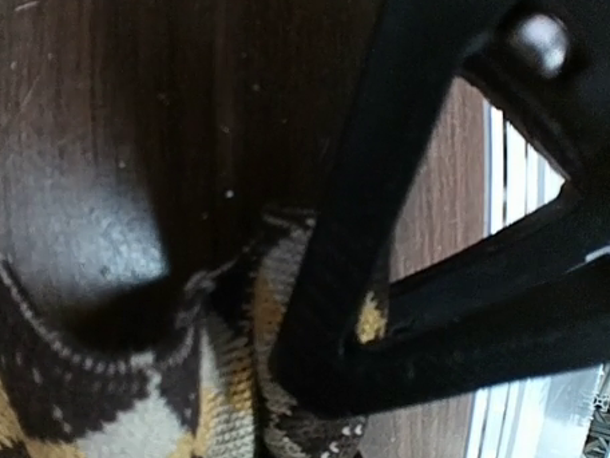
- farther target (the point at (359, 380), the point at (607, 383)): The point at (607, 383)
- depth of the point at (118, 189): 6.5 cm
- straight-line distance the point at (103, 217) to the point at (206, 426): 3.9 cm
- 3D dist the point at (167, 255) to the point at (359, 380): 3.7 cm
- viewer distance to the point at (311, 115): 9.3 cm
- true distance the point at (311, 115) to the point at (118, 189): 4.4 cm
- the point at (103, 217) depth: 6.4 cm
